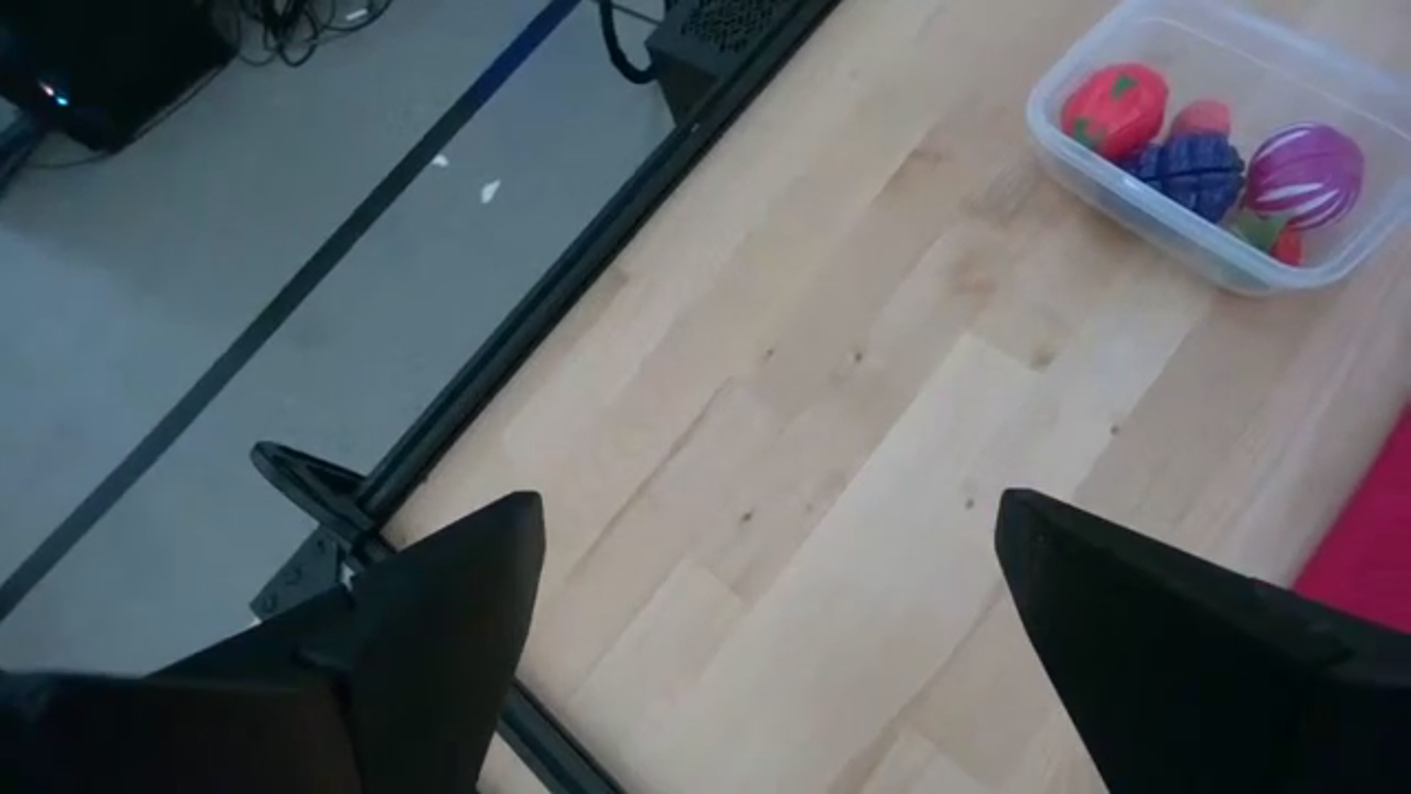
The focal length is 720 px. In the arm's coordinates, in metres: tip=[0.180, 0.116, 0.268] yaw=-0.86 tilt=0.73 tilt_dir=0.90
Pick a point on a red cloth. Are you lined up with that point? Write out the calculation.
Red cloth: pixel (1354, 576)
Spot straight below the gripper: (826, 632)
Offset right in the image: about 0.240 m
Offset up in the image: about 0.019 m
Image right, in the arm's axes = (cos(yaw), sin(yaw)) = (cos(-0.86), sin(-0.86)) = (0.652, -0.758)
Image up, in the arm's axes = (-sin(yaw), cos(yaw)) = (0.758, 0.652)
Move = offset right * image right + offset up * image up = 0.240 * (0.652, -0.758) + 0.019 * (0.758, 0.652) = (0.171, -0.170) m
New position = tip + move = (0.180, 0.116) + (0.171, -0.170) = (0.351, -0.054) m
Distance to move = sqrt(0.171^2 + (-0.170)^2) = 0.241 m
Lined up (within 0.02 m)? 0.241 >= 0.02, so no
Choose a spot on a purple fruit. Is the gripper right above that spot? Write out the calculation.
Purple fruit: pixel (1306, 164)
Spot straight below the gripper: (826, 632)
Offset right in the image: about 0.247 m
Offset up in the image: about 0.211 m
Image right, in the arm's axes = (cos(yaw), sin(yaw)) = (cos(-0.86), sin(-0.86)) = (0.652, -0.758)
Image up, in the arm's axes = (-sin(yaw), cos(yaw)) = (0.758, 0.652)
Move = offset right * image right + offset up * image up = 0.247 * (0.652, -0.758) + 0.211 * (0.758, 0.652) = (0.321, -0.050) m
New position = tip + move = (0.180, 0.116) + (0.321, -0.050) = (0.501, 0.066) m
Distance to move = sqrt(0.321^2 + (-0.050)^2) = 0.325 m
Lined up (within 0.02 m)? 0.325 >= 0.02, so no
